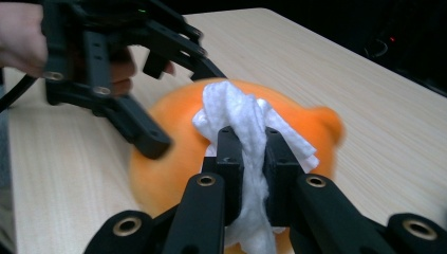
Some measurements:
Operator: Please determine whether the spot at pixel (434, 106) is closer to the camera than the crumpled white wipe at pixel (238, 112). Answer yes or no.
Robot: no
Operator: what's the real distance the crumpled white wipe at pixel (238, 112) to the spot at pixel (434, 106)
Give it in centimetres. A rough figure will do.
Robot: ~44 centimetres
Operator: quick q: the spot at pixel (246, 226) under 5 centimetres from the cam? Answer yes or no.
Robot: no
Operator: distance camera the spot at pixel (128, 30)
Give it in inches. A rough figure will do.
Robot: ~6 inches
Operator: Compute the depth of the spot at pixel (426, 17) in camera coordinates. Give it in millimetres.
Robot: ~1206 millimetres
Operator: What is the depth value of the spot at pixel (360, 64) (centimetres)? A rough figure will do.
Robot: ~46 centimetres
